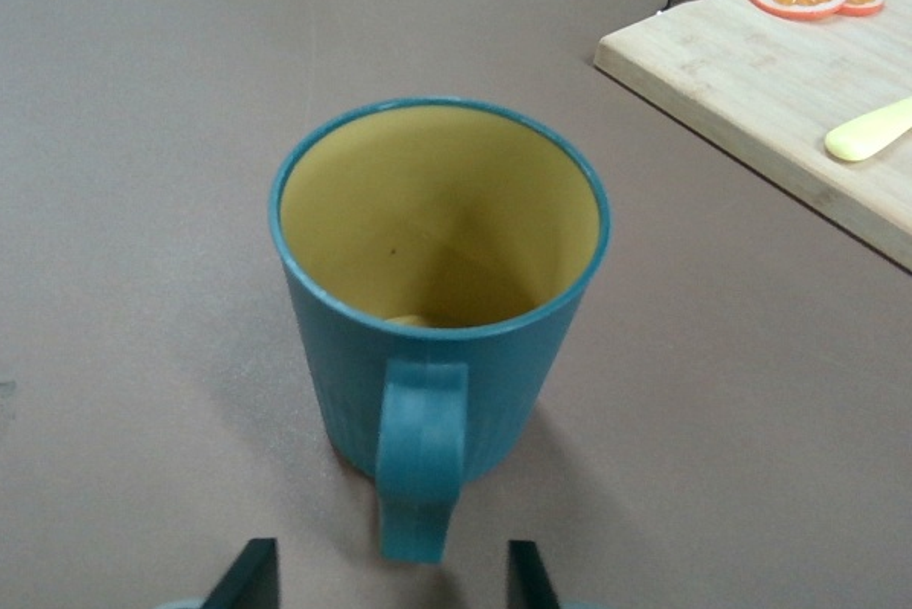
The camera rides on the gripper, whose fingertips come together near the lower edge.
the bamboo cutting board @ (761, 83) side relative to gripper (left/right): right
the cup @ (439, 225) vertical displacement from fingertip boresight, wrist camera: 0.106 metres up
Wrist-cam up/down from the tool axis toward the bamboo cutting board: up
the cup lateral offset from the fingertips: 0.014 metres right
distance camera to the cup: 0.203 metres
